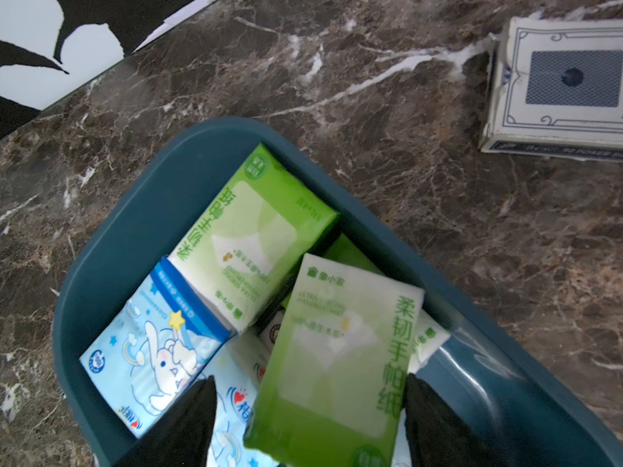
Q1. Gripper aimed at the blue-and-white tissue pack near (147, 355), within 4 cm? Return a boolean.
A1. false

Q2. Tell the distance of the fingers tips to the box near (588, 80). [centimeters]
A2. 20 cm

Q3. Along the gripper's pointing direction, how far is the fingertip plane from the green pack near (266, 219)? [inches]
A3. 2 in

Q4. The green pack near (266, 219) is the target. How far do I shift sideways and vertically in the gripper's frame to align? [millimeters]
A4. 19 mm left, 41 mm up

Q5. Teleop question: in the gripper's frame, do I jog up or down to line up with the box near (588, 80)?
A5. up

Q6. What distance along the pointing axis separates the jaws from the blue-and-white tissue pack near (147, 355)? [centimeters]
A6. 3 cm

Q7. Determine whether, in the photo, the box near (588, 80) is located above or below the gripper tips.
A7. above

